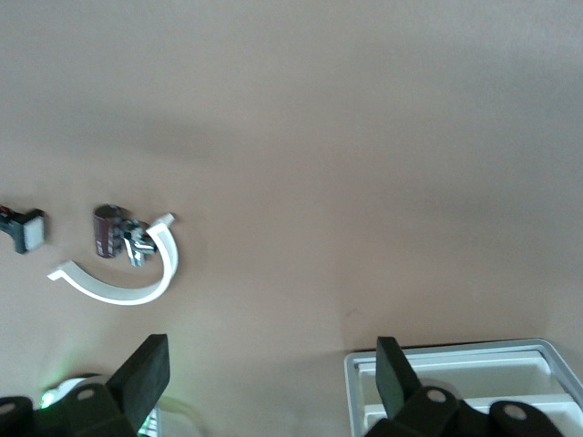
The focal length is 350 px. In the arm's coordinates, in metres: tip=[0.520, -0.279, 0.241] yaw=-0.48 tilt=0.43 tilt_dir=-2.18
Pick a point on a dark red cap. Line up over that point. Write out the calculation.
Dark red cap: at (110, 233)
Going straight down, the gripper lands at: (297, 166)
Error right in the picture ≈ -0.218 m
Error up in the picture ≈ -0.074 m
Picture right, in the arm's axes = (cos(yaw), sin(yaw)) = (cos(-0.48), sin(-0.48)) = (0.887, -0.462)
Picture up, in the arm's axes = (-sin(yaw), cos(yaw)) = (0.462, 0.887)
Move = error right · picture right + error up · picture up = -0.218 · (0.887, -0.462) + (-0.074) · (0.462, 0.887) = (-0.228, 0.035) m
Target = tip + move = (0.520, -0.279) + (-0.228, 0.035) = (0.292, -0.244) m
Length of the move = √((-0.228)² + 0.035²) = 0.231 m
Lined up to begin with (within 0.02 m)? 0.231 ≥ 0.02, so no
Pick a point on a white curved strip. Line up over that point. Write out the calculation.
White curved strip: at (128, 297)
Going straight down, the gripper lands at: (297, 166)
Error right in the picture ≈ -0.232 m
Error up in the picture ≈ -0.185 m
Picture right, in the arm's axes = (cos(yaw), sin(yaw)) = (cos(-0.48), sin(-0.48)) = (0.887, -0.462)
Picture up, in the arm's axes = (-sin(yaw), cos(yaw)) = (0.462, 0.887)
Move = error right · picture right + error up · picture up = -0.232 · (0.887, -0.462) + (-0.185) · (0.462, 0.887) = (-0.291, -0.057) m
Target = tip + move = (0.520, -0.279) + (-0.291, -0.057) = (0.229, -0.336) m
Length of the move = √((-0.291)² + (-0.057)²) = 0.297 m
Lined up to begin with (within 0.02 m)? 0.297 ≥ 0.02, so no
